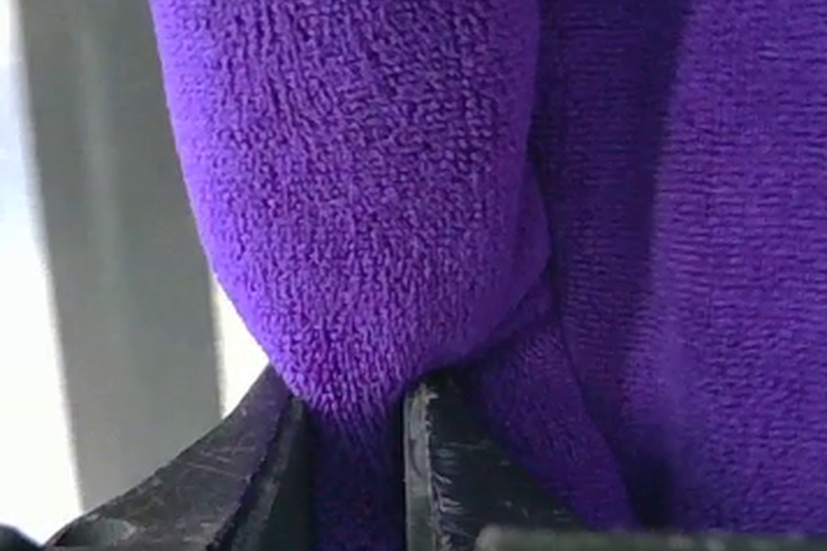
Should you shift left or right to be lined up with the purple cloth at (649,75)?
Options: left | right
right
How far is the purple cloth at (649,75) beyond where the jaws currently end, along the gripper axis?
0.010 meters.
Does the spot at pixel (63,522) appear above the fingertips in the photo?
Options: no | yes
no
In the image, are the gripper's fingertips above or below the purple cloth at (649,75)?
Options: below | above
below
